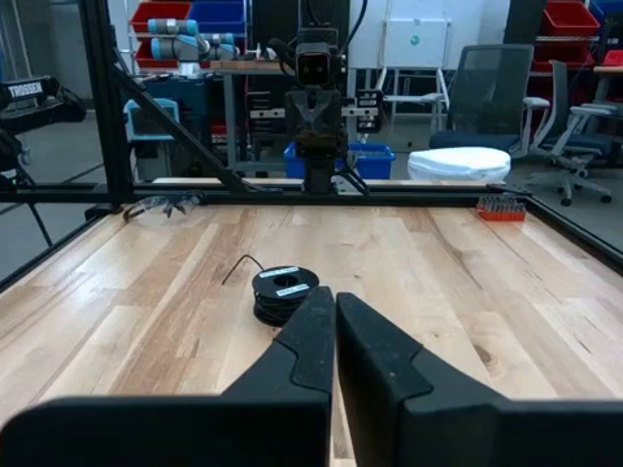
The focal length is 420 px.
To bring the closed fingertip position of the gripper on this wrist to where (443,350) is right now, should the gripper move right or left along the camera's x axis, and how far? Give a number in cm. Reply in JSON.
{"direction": "right", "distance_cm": 11.0}

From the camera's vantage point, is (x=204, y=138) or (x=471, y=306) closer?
(x=471, y=306)

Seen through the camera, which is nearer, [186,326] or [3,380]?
[3,380]

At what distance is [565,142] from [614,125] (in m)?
0.795

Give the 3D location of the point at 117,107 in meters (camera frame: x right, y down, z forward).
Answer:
(-0.330, -0.215, 0.697)

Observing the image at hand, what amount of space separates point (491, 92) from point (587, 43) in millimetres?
2073

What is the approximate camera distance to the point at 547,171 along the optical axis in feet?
12.365

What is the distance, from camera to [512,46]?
2.777 metres

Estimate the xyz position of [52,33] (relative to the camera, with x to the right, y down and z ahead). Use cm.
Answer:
(-277.8, -214.8, 435.8)

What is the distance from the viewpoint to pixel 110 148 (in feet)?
2.345

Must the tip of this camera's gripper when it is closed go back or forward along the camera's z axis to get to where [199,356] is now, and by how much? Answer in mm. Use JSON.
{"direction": "forward", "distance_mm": 253}

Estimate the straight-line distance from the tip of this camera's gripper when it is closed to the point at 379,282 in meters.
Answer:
0.392

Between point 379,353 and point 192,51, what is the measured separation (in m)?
2.736

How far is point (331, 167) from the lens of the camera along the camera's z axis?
741 mm

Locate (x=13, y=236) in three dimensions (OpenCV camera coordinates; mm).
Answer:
(-1816, 20, 2465)

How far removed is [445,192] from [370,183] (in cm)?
14.2

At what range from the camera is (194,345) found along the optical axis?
0.376 meters

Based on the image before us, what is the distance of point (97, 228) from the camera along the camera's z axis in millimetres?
634

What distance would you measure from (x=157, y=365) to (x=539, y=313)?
0.375 m

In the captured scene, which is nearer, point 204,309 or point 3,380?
point 3,380

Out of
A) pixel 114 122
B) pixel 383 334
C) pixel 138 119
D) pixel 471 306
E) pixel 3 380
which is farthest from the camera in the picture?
pixel 138 119

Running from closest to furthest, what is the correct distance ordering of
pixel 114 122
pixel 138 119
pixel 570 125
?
1. pixel 114 122
2. pixel 138 119
3. pixel 570 125

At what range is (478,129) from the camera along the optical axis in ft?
9.905

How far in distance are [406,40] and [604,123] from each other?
84.99 inches

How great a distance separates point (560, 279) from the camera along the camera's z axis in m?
0.507

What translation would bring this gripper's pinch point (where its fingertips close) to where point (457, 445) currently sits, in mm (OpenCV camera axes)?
(9, 4, -64)

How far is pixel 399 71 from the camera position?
193.84 inches
